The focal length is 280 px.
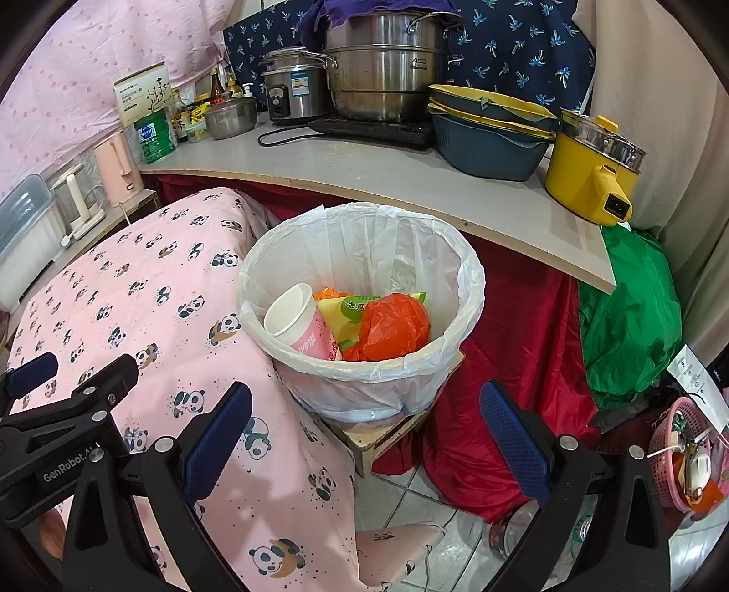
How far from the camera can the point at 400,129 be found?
0.46m

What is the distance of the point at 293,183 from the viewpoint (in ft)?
1.36

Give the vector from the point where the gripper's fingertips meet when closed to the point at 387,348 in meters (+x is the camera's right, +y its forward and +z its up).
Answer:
(0.016, 0.111, 0.000)

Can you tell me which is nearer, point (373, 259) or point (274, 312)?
point (274, 312)

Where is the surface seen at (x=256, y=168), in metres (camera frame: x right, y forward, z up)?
(-0.206, 0.456, 0.258)

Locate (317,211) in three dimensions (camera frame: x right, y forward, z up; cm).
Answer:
(-6.4, 35.2, 12.4)

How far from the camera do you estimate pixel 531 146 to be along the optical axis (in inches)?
12.97

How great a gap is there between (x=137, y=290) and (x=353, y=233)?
0.32 m

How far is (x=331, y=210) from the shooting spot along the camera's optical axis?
0.36m

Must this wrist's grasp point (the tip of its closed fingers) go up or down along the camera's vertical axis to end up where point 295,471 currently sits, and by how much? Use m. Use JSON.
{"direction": "down", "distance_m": 0.079}

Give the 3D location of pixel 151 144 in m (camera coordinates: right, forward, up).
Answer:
(-0.742, 0.640, 0.562)

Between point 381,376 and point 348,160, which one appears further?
point 348,160

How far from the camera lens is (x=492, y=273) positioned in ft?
1.44

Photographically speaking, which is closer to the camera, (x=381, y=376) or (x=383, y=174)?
(x=381, y=376)

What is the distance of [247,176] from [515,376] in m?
0.64

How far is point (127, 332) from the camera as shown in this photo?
0.811 feet

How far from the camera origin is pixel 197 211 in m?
0.41

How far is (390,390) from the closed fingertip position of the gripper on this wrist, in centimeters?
13.0

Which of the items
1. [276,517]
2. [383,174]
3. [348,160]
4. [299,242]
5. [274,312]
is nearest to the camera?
[276,517]

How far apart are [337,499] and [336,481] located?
0.02 metres

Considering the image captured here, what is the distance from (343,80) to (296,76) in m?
0.25

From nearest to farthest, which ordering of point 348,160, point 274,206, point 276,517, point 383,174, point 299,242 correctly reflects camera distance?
point 276,517
point 299,242
point 383,174
point 348,160
point 274,206

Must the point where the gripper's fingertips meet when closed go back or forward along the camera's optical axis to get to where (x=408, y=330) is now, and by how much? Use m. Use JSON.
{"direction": "forward", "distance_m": 0.123}

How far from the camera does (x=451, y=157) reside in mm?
423

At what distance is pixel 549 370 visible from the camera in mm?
462

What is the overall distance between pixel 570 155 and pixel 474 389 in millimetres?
507

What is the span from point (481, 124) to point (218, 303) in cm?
41.7
